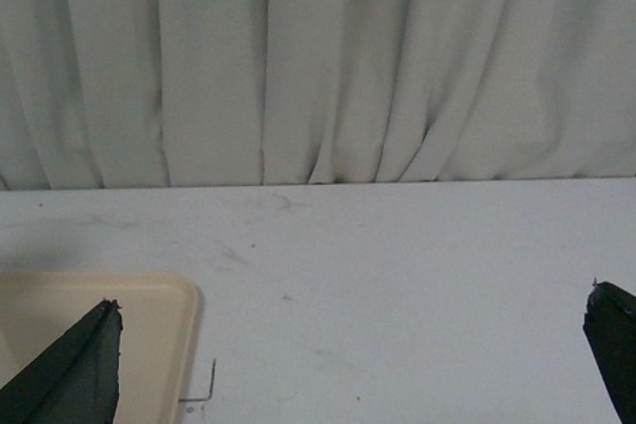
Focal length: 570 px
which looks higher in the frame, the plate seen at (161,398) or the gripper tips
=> The gripper tips
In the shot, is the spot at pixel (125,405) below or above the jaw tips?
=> Below
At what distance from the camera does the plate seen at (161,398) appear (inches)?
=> Approx. 15.4 in
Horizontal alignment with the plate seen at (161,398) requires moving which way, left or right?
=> Left
